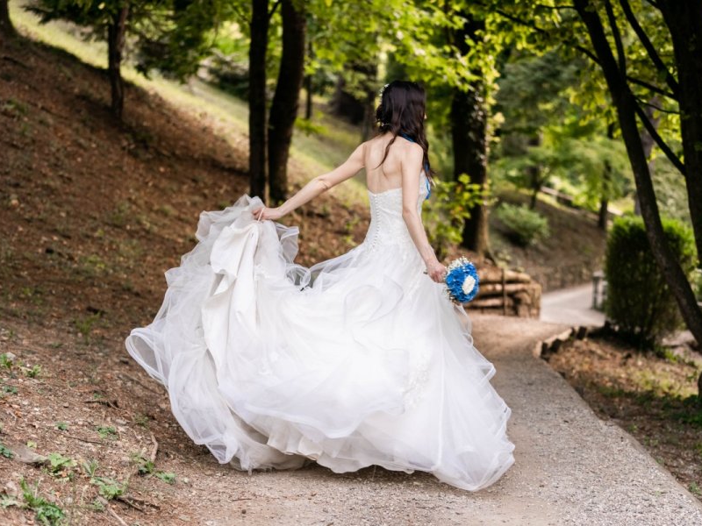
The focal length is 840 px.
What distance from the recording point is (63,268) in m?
10.8

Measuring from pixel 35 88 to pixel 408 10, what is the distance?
24.7 ft

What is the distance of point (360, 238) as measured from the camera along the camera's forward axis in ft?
55.5

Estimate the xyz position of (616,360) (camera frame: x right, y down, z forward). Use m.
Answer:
(4.30, 1.59, 13.57)

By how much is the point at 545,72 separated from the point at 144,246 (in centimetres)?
1420

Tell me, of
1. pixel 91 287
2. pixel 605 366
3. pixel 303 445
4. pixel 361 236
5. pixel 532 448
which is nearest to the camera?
pixel 303 445

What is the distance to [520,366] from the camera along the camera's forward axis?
1060cm

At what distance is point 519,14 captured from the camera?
11.3 metres

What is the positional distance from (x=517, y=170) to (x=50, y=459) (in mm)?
26443

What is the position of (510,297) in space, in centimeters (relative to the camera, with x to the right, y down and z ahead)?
(309, 67, 1627)

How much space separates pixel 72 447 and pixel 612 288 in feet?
37.7

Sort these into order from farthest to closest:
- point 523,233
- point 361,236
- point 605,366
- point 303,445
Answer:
point 523,233 > point 361,236 > point 605,366 > point 303,445

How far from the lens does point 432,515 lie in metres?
4.97

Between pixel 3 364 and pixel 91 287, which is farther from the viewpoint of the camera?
pixel 91 287

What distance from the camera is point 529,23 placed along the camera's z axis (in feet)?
35.9

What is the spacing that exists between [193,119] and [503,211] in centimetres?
1186

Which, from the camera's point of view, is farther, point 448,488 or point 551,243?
point 551,243

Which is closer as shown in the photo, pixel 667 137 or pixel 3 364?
pixel 3 364

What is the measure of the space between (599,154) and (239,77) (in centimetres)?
1257

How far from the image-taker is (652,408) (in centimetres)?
989

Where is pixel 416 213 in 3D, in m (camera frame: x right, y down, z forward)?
(0.45, -0.34, 5.83)

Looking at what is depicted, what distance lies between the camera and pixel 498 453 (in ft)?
18.5

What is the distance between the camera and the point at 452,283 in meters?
5.70
